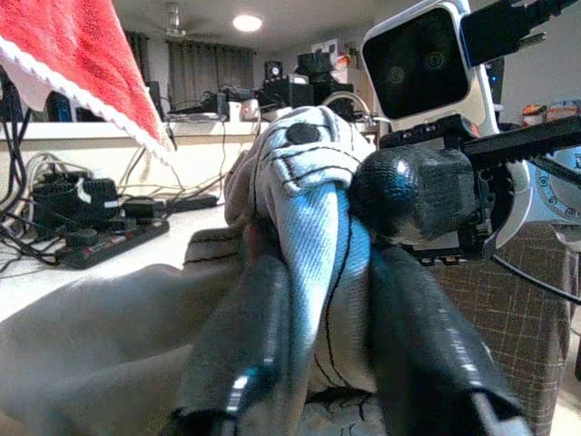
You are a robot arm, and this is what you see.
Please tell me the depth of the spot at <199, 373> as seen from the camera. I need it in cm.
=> Depth: 6.0 centimeters.
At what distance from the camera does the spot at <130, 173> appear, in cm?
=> It's 83.2 centimeters away.
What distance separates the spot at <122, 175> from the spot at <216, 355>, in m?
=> The distance is about 0.854 meters.
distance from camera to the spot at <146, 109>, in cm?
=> 27.7 centimeters, roughly.
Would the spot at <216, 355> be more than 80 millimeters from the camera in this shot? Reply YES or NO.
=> NO.
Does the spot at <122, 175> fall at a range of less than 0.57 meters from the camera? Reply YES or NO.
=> NO.
